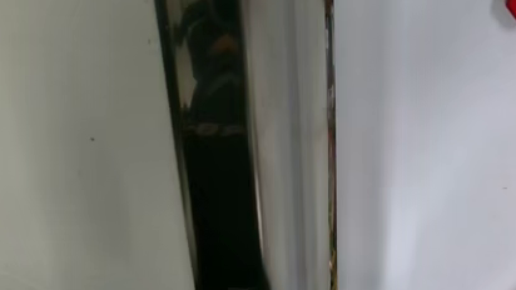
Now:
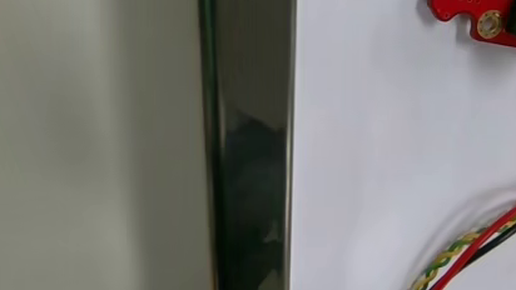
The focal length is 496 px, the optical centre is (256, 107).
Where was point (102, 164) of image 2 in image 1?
out of view
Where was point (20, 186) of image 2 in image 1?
out of view
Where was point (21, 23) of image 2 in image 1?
out of view
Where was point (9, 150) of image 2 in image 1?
out of view
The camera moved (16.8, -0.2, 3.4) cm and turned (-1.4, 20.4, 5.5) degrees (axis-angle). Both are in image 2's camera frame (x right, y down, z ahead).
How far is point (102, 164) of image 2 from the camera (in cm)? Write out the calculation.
In image 1: out of view, so can't triangulate
Depth ≈ 11.1 cm
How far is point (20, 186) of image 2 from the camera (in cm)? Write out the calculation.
In image 1: out of view, so can't triangulate
Depth ≈ 10.8 cm
